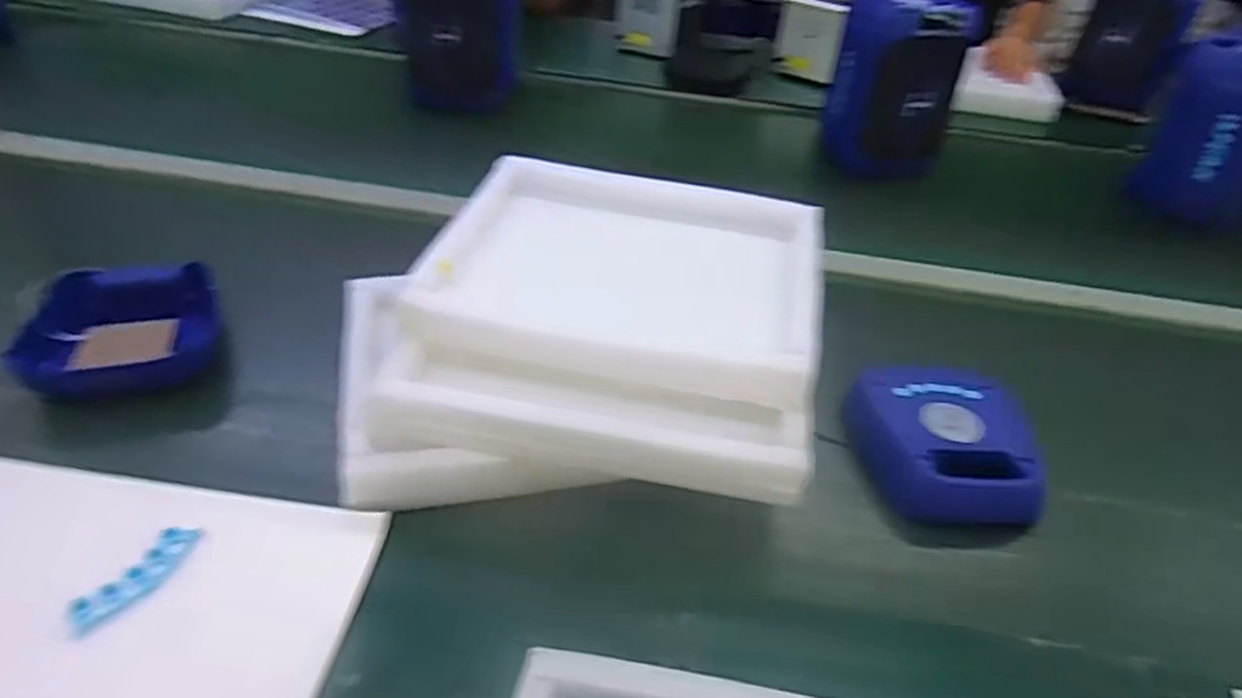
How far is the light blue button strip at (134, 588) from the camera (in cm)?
55.5
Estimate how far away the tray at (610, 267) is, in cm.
75.5
